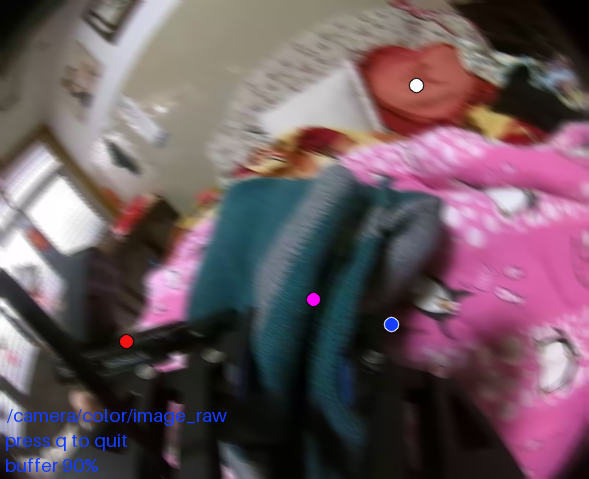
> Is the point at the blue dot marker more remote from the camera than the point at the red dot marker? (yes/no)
yes
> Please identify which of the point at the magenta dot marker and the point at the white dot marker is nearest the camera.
the point at the magenta dot marker
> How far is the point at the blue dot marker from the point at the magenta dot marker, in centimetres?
11.1 cm
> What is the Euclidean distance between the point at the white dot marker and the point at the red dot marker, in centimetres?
74.7 cm
